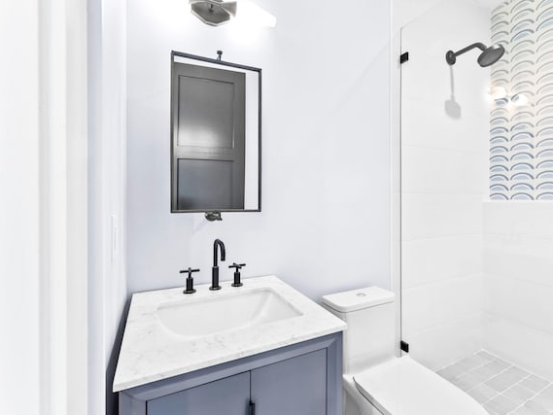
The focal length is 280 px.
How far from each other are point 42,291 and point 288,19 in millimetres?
1446

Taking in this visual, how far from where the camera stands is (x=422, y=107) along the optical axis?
157 cm

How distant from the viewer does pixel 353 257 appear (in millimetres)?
1503

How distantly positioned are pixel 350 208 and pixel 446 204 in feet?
1.98

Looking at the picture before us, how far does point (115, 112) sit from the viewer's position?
0.81 metres

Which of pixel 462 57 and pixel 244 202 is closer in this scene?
pixel 244 202

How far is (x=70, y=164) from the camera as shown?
38cm

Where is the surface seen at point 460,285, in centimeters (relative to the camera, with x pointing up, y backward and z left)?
(-47, -165, -111)

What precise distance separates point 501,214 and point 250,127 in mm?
1478

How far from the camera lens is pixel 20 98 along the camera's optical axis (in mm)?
322

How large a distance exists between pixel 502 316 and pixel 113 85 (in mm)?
2144

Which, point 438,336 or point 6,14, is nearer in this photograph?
point 6,14

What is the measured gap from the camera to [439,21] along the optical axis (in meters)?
1.56

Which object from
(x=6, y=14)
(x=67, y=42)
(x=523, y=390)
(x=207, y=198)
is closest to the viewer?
(x=6, y=14)

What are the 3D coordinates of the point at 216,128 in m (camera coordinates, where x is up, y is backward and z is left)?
(0.32, -1.16, 0.24)

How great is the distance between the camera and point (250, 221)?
1275 mm

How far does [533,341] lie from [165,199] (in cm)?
200

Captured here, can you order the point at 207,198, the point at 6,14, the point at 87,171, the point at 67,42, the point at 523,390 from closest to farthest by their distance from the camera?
1. the point at 6,14
2. the point at 67,42
3. the point at 87,171
4. the point at 207,198
5. the point at 523,390

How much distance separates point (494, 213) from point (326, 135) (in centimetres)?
109

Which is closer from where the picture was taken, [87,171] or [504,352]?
[87,171]

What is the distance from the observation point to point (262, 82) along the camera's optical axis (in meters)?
1.29

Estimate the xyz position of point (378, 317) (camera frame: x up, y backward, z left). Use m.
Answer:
(-0.51, -1.30, -0.48)

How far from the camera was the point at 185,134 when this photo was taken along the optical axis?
112 cm
